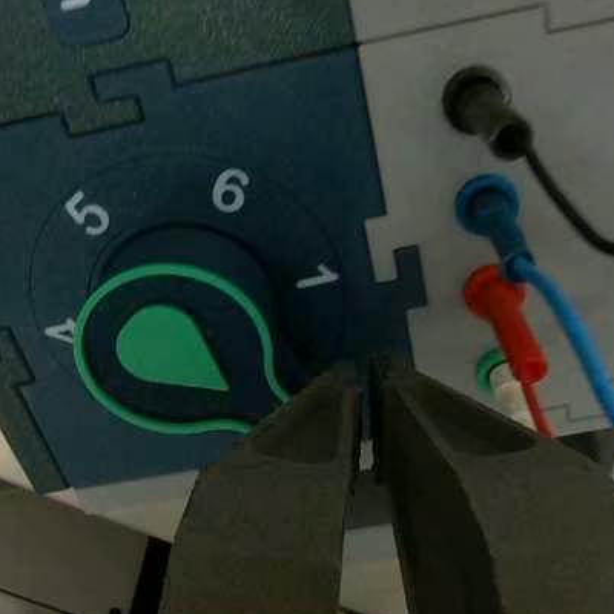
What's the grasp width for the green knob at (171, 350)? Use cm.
2 cm, roughly.
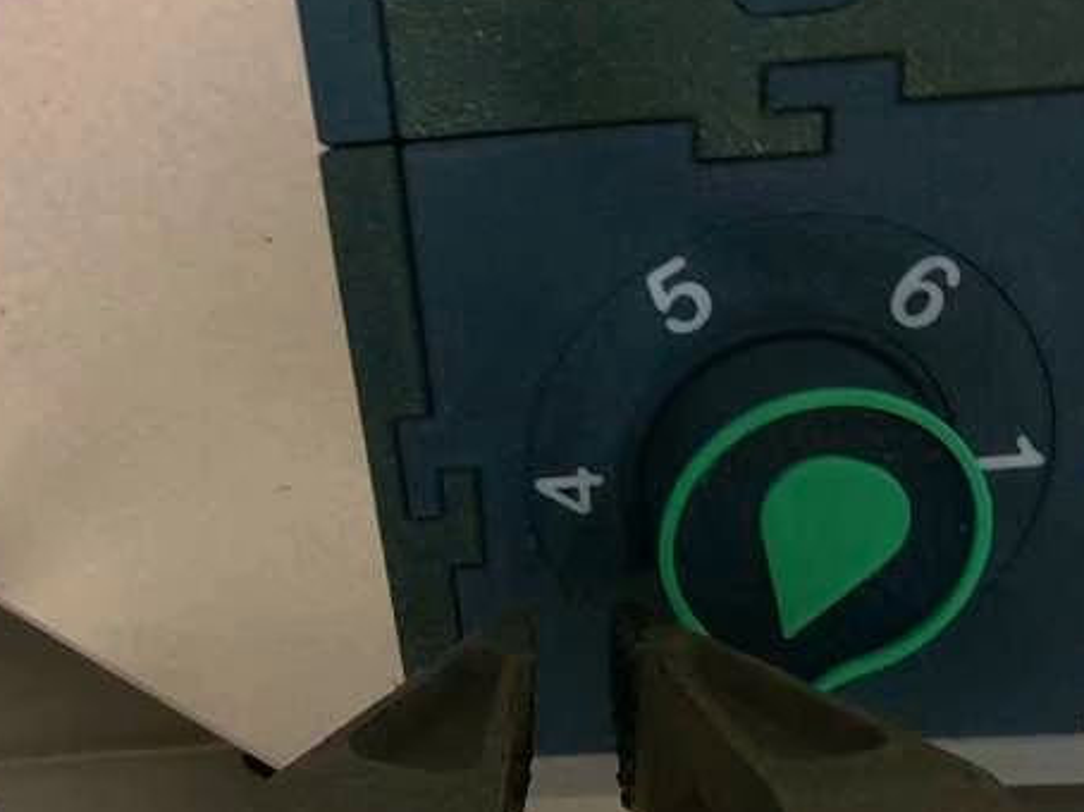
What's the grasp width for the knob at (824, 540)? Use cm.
4 cm, roughly.
